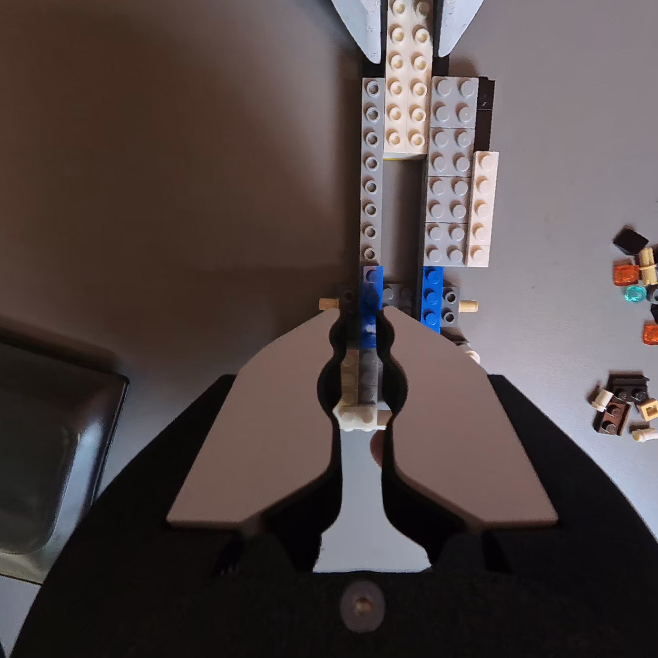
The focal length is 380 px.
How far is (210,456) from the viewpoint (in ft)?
0.251

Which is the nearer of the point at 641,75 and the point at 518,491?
the point at 518,491

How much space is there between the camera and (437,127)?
13.4 cm

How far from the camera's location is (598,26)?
13.7 centimetres

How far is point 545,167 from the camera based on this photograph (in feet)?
0.487

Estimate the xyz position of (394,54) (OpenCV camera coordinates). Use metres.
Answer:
(0.024, -0.094, 0.132)

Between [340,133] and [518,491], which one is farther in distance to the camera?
[340,133]

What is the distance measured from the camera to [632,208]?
0.149 meters

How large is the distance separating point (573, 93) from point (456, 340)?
10.6cm

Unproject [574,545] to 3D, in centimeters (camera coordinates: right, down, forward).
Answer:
(3.9, 3.4, 5.6)

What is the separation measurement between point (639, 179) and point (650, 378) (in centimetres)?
8.8

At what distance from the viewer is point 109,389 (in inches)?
6.63

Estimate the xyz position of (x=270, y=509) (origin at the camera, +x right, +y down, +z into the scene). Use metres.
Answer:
(-0.009, 0.031, 0.065)

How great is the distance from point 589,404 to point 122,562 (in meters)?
0.188

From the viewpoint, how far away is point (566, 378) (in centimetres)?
16.6

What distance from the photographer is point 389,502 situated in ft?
0.241

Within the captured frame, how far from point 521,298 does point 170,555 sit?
0.155 m

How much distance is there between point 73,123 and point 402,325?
0.147 metres

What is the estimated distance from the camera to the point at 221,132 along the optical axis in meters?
0.154

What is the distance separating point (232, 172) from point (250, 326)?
6.2cm
